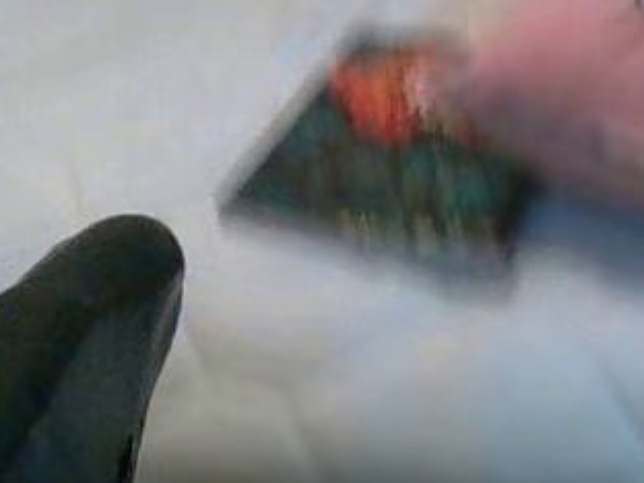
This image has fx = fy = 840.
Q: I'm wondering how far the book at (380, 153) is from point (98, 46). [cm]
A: ~24.2 centimeters
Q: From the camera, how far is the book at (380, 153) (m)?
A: ~0.422 meters
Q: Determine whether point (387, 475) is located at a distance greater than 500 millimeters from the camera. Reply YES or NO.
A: NO
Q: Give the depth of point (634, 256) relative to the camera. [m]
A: ~0.359 meters
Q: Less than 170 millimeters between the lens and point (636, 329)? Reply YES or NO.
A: NO
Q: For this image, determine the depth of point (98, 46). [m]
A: ~0.563 meters
